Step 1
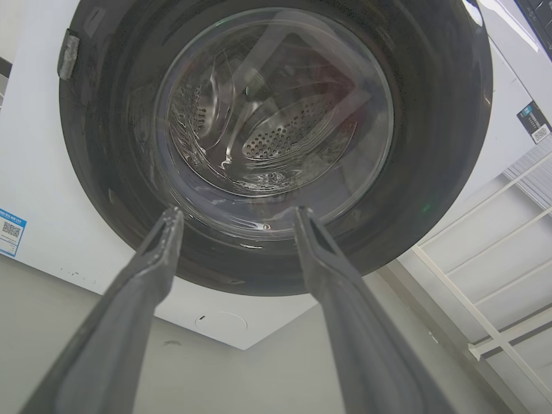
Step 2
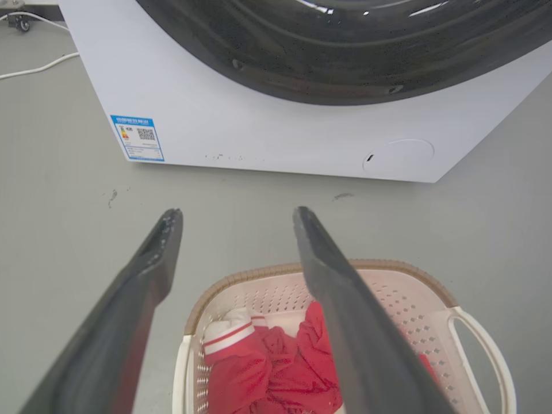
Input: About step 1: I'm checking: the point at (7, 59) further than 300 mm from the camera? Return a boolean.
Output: true
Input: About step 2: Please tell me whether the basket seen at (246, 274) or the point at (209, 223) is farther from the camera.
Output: point at (209, 223)
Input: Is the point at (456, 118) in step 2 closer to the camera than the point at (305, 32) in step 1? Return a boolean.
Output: false
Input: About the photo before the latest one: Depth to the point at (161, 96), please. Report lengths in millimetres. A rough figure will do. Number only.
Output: 332
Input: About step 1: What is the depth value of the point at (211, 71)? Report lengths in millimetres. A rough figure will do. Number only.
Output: 357
